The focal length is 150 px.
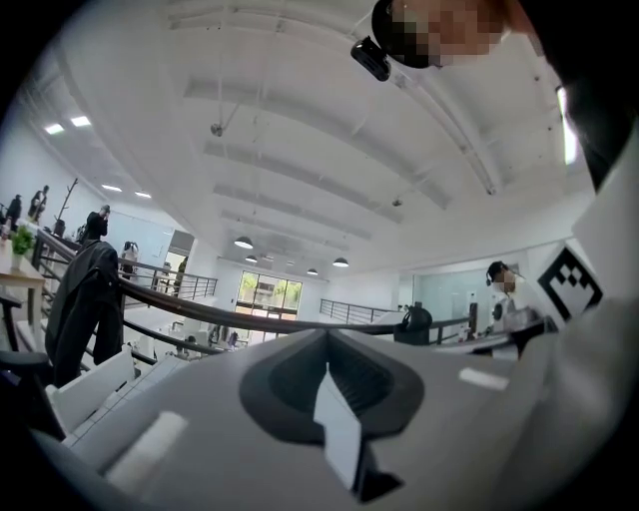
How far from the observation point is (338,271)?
6669 millimetres

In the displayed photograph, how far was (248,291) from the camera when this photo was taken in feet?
19.58

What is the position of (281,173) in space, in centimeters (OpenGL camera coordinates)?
(-87.6, 179.0, -294.6)

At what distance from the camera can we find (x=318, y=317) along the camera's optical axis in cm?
657.5

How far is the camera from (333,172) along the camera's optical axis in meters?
2.96

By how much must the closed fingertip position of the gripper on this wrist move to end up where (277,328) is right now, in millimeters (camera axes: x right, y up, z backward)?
(-247, -337, -632)

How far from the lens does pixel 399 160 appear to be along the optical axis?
7.488ft

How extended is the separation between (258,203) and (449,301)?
6.55 meters

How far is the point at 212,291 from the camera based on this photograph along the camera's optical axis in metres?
5.25

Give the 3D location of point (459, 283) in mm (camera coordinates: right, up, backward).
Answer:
(4300, -873, -3686)

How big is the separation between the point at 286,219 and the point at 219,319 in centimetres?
443.1

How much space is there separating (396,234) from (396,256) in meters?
0.74

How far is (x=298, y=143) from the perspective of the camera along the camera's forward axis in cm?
236.6

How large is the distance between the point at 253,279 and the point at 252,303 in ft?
3.39

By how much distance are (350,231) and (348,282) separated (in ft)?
7.04

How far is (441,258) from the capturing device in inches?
114.92

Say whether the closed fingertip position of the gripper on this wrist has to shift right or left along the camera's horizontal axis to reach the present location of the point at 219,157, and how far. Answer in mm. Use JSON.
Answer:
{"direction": "left", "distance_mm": 2277}

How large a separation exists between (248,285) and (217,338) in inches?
103.97

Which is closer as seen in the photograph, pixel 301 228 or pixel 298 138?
pixel 298 138

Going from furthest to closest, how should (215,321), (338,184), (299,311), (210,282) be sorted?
(299,311), (210,282), (338,184), (215,321)

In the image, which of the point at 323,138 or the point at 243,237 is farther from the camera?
the point at 243,237

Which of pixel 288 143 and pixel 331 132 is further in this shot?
pixel 288 143

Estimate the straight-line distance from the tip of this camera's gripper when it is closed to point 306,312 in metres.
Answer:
6.81

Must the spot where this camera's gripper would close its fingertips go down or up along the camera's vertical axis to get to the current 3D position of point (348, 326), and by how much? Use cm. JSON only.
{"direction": "down", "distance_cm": 41.2}

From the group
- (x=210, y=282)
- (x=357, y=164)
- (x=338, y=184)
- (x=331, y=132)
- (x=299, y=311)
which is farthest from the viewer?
(x=299, y=311)

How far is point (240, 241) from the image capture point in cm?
349.9

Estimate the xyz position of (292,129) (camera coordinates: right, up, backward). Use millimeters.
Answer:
(-502, 2147, -2076)
